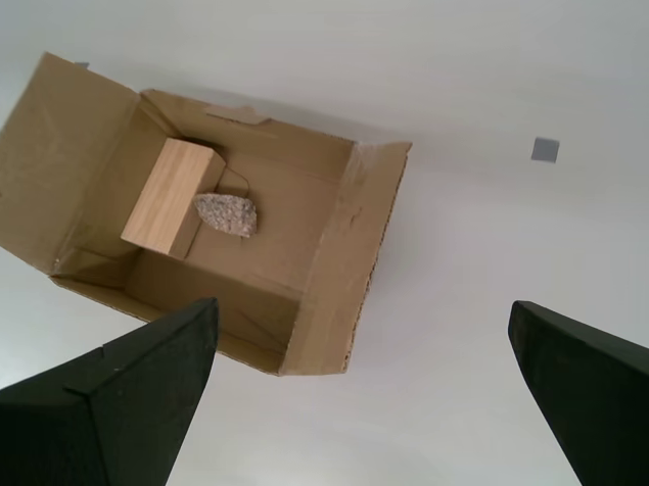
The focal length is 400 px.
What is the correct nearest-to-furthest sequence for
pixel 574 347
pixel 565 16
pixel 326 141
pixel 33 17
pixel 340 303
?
pixel 574 347 < pixel 340 303 < pixel 326 141 < pixel 565 16 < pixel 33 17

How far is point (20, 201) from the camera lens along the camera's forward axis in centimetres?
32.8

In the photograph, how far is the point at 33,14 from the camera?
584 millimetres

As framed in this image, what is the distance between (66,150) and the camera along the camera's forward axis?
13.73 inches

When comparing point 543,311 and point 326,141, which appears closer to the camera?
point 543,311

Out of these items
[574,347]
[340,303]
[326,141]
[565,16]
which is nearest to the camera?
[574,347]

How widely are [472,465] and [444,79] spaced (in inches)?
15.83

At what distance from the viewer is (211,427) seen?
406mm

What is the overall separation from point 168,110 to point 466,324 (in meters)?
0.376

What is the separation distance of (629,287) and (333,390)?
12.07 inches

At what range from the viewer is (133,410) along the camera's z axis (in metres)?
0.069

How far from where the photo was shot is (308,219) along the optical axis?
0.432m

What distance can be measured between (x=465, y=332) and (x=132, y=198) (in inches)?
14.50

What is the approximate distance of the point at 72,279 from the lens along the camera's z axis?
377 mm

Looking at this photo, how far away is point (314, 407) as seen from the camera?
39.4 cm

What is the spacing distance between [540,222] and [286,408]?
32.0 cm

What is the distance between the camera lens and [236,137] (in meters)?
0.422

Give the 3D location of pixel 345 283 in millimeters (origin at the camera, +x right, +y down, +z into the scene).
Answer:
(14, 27, 263)

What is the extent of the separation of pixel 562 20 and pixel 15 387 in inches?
22.23

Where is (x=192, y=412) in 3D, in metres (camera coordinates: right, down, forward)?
(-0.031, 0.040, 0.093)

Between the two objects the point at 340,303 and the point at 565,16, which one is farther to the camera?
the point at 565,16

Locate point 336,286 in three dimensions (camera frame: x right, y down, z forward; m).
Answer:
(0.008, 0.030, 0.272)

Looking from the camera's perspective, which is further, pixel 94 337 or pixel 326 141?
pixel 94 337
